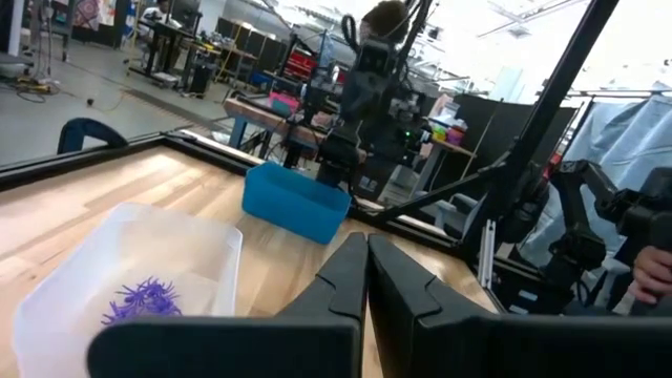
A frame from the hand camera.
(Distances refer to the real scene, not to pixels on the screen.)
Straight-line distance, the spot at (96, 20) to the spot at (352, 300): 6.86 m.
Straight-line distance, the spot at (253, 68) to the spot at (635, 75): 4.52 m.
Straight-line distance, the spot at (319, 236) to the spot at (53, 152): 2.56 m.
